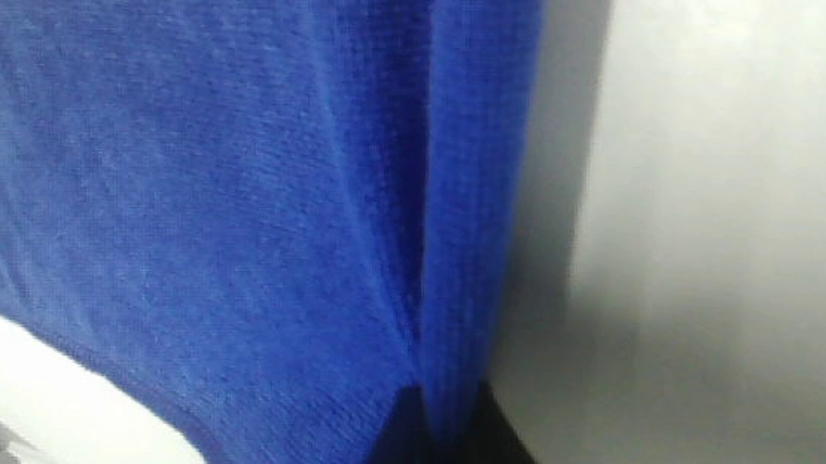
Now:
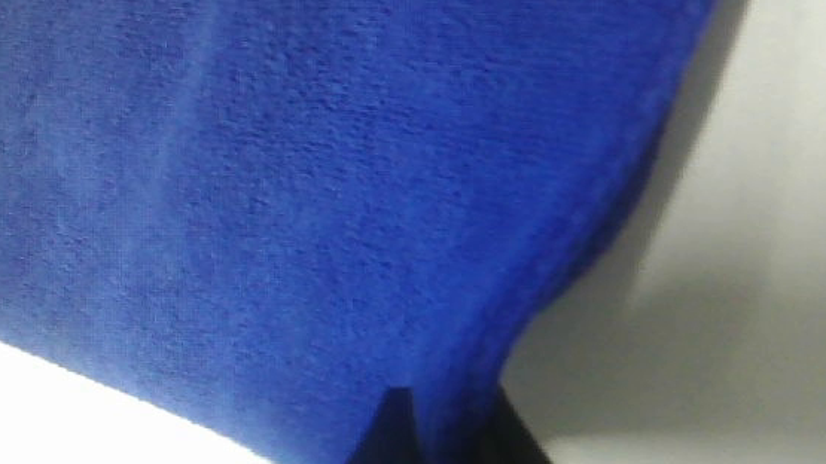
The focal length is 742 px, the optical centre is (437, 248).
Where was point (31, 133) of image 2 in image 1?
out of view
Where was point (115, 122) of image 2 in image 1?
out of view
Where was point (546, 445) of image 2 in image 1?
on the gripper
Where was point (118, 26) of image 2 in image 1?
out of view
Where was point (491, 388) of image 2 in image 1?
on the gripper
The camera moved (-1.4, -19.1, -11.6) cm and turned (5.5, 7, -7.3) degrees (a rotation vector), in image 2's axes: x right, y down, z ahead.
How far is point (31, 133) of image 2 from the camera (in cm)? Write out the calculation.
Match in image 1: out of view, so can't triangulate
Depth by eye ≈ 16.3 cm
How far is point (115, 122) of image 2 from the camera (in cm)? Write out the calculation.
Match in image 1: out of view, so can't triangulate
Depth by eye ≈ 15.2 cm
